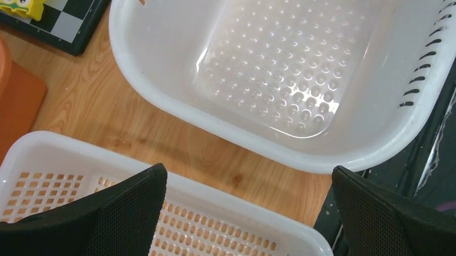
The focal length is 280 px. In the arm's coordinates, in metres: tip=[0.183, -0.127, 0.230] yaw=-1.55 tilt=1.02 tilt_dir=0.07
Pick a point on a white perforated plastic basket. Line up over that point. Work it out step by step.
White perforated plastic basket: at (300, 64)
Spot straight below the gripper: (263, 173)
Offset right in the picture ≈ 0.049 m
Offset up in the picture ≈ 0.149 m
Picture right, in the arm's axes = (cos(yaw), sin(yaw)) = (cos(-1.55), sin(-1.55)) = (0.021, -1.000)
Picture up, in the arm's axes = (-sin(yaw), cos(yaw)) = (1.000, 0.021)
Move = offset right × picture right + offset up × picture up = 0.049 × (0.021, -1.000) + 0.149 × (1.000, 0.021) = (0.150, -0.046) m
New position = tip + move = (0.183, -0.127) + (0.150, -0.046) = (0.333, -0.173) m
Distance to move = √(0.150² + (-0.046)²) = 0.157 m
Lined up to begin with (within 0.02 m)? 0.157 ≥ 0.02, so no
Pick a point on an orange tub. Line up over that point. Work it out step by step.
Orange tub: at (9, 91)
Spot straight below the gripper: (263, 173)
Offset right in the picture ≈ -0.297 m
Offset up in the picture ≈ 0.091 m
Picture right, in the arm's axes = (cos(yaw), sin(yaw)) = (cos(-1.55), sin(-1.55)) = (0.021, -1.000)
Picture up, in the arm's axes = (-sin(yaw), cos(yaw)) = (1.000, 0.021)
Move = offset right × picture right + offset up × picture up = -0.297 × (0.021, -1.000) + 0.091 × (1.000, 0.021) = (0.085, 0.299) m
New position = tip + move = (0.183, -0.127) + (0.085, 0.299) = (0.268, 0.172) m
Distance to move = √(0.085² + 0.299²) = 0.311 m
Lined up to begin with (within 0.02 m)? 0.311 ≥ 0.02, so no
